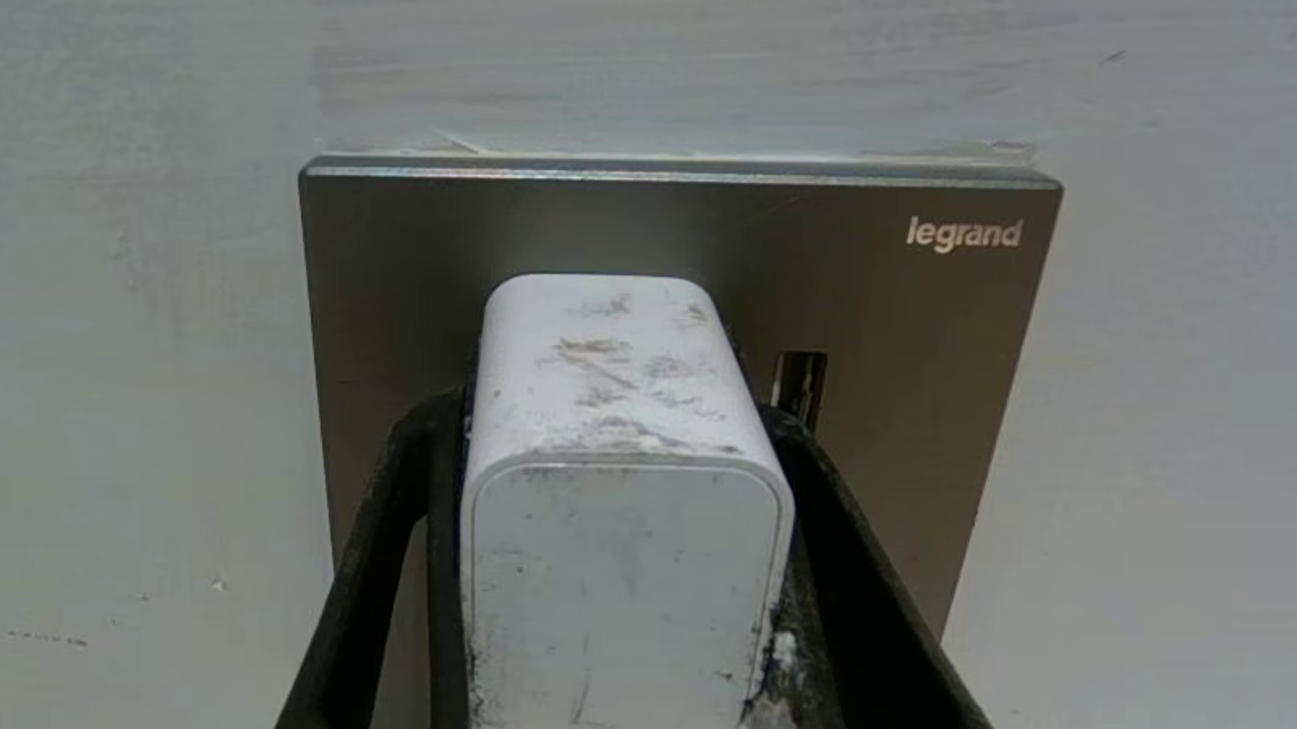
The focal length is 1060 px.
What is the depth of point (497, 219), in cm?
11.8
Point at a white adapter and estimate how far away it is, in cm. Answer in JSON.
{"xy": [627, 577], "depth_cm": 10.1}
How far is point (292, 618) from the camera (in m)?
0.160
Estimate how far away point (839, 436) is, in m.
0.130
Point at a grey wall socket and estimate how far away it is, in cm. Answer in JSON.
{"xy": [925, 332], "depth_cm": 12.3}
